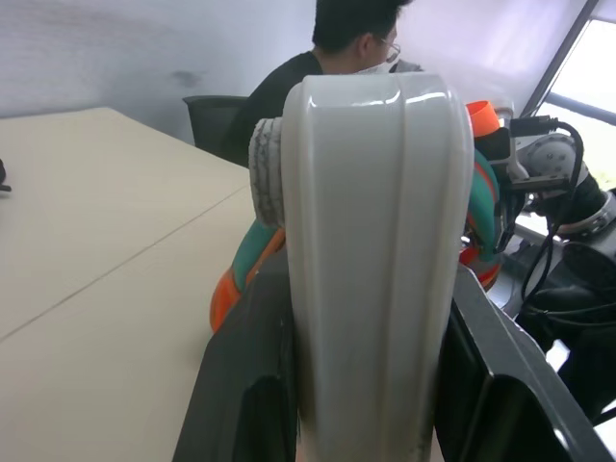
**depth from camera for the spot at <115, 111>**
The depth is 33.3in.

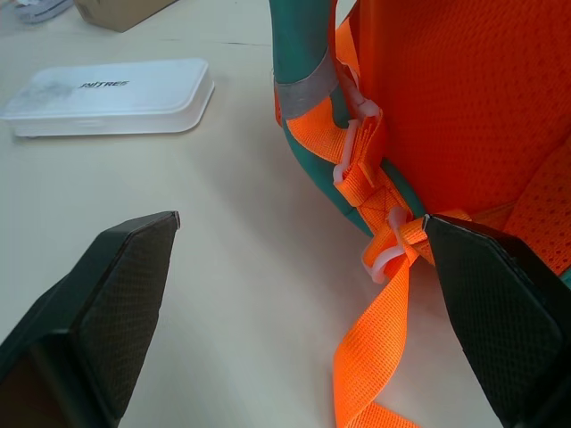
**depth from camera for the spot at <24, 88>**
The depth is 11.8in.

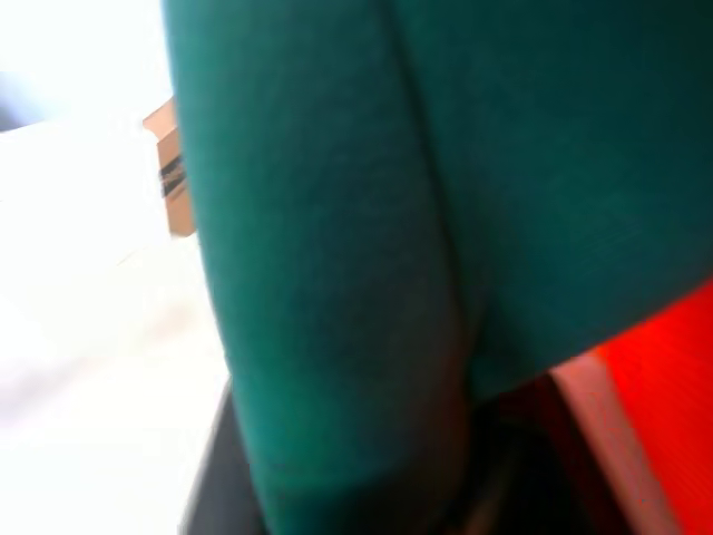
**depth from camera for the spot at <310, 144>**
The depth is 2.1in.

